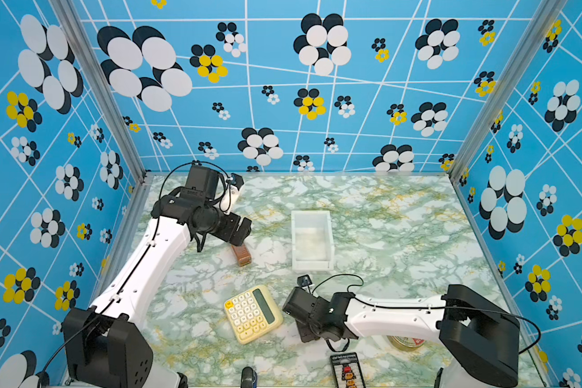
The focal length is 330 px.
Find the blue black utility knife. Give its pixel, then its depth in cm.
(248, 376), 75.2 cm
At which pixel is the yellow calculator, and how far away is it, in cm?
(251, 314), 86.9 cm
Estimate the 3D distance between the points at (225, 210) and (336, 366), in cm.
46.4
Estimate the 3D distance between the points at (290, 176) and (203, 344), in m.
0.649
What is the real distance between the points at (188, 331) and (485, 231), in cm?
98.1
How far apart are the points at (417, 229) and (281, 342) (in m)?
0.568
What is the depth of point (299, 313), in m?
0.684
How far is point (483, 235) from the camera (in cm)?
109.8
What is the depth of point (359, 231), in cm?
106.9
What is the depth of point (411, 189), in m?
1.181
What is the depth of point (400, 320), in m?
0.520
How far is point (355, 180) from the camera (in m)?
1.209
